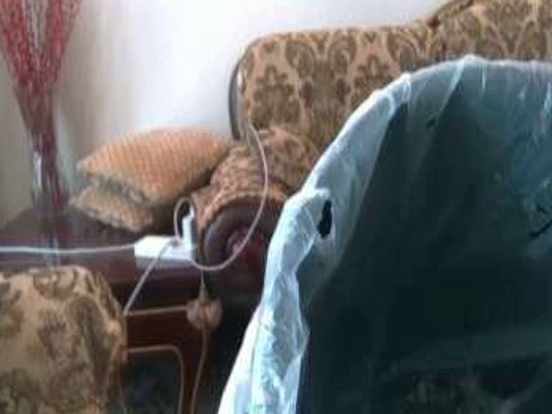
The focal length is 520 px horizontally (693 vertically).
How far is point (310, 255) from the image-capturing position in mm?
198

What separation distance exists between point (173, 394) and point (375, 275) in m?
1.302

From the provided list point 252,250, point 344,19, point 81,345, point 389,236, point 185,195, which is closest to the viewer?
point 389,236

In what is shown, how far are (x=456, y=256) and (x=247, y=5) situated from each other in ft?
6.400

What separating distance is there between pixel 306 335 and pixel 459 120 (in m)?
0.114

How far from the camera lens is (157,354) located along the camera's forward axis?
1.429m

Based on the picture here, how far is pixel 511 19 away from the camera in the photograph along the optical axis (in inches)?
75.99

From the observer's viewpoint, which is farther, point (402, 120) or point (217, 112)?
point (217, 112)

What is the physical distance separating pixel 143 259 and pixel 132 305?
4.45 inches

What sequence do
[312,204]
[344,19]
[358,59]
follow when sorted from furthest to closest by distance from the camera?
[344,19] > [358,59] > [312,204]

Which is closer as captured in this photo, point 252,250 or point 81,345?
point 81,345

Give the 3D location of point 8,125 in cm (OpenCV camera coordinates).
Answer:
(-114.2, -26.2, 211.4)

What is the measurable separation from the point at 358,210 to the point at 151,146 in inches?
64.75

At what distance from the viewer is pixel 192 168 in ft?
5.615

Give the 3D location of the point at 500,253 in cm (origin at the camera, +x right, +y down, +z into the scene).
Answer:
(11.4, 1.9, 27.2)

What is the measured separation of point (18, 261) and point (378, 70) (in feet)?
4.276

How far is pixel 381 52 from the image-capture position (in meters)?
1.892

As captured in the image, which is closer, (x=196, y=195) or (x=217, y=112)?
(x=196, y=195)

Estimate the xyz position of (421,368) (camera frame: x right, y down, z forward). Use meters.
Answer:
(0.080, 0.068, 0.287)

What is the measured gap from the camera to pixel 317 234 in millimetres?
201

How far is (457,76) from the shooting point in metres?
0.237

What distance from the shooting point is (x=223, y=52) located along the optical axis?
2.128 m

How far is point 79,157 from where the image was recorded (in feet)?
7.012
